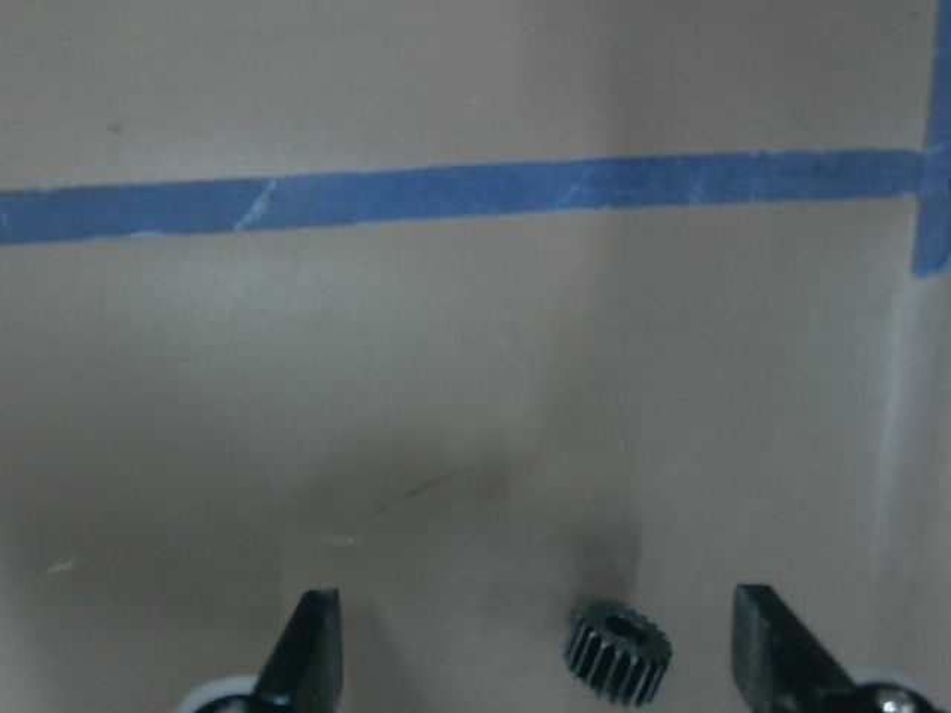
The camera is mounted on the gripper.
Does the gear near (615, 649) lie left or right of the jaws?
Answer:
Right
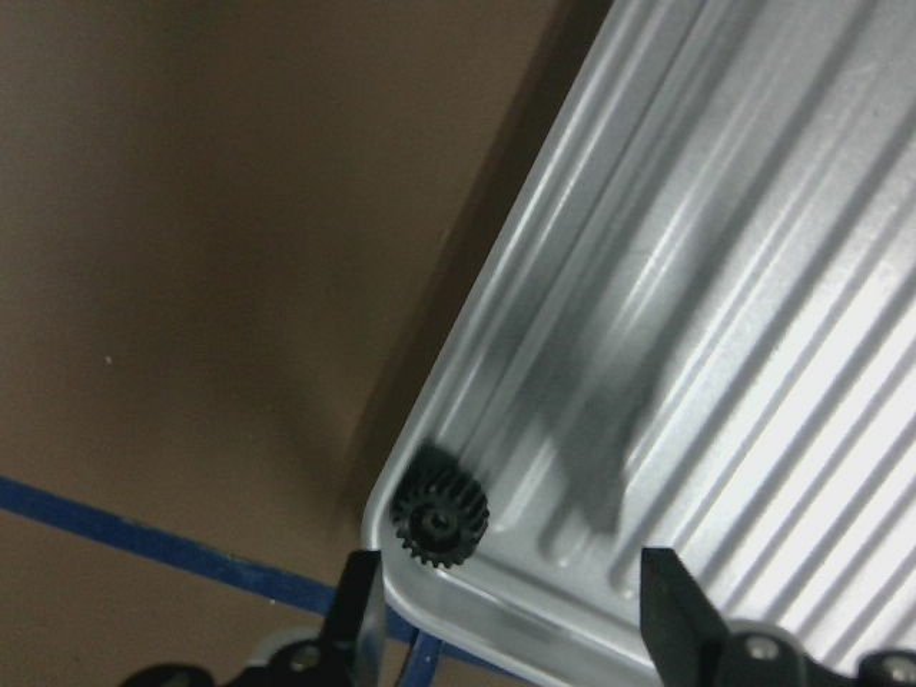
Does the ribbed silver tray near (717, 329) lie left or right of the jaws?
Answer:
Right
